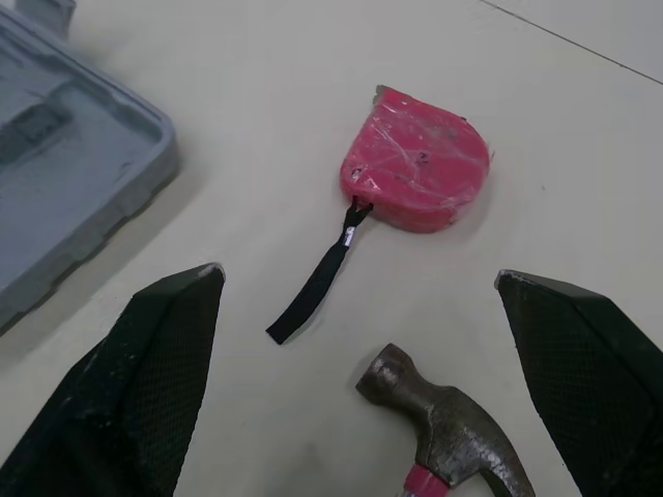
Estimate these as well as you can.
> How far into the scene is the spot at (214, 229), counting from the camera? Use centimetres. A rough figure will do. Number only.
17
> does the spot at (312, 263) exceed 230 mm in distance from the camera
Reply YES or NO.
NO
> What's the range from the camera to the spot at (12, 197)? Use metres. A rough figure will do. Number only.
0.16
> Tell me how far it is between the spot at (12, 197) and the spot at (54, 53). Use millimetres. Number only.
73
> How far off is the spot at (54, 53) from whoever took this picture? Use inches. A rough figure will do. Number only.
7
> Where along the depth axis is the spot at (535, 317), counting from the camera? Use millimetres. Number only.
85
